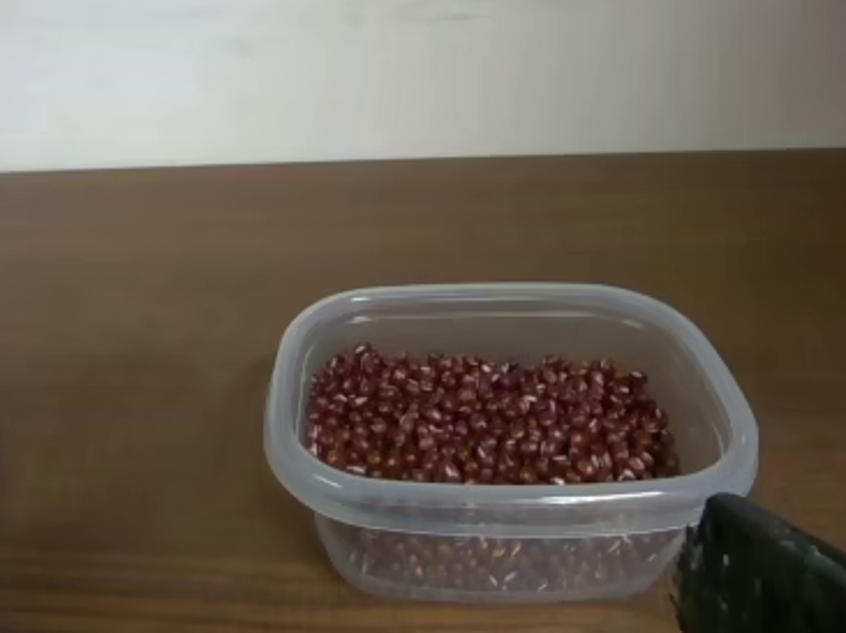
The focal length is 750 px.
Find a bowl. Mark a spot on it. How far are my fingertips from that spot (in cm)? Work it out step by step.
Where the fingertips would meet: pixel (334, 526), depth ~ 9.5 cm
Bowl: pixel (544, 541), depth ~ 22.0 cm
Forward = object depth - fingertip depth = 22.0 - 9.5 = 12.5 cm
Right of the fingertips ~ 6.2 cm
Down from the fingertips ~ 5.1 cm
Distance = sqrt(forward**2 + right**2 + down**2) = sqrt(12.5**2 + 6.2**2 + 5.1**2) = 14.9 cm
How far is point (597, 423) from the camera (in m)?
0.28
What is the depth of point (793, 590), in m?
0.07
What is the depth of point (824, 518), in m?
0.30
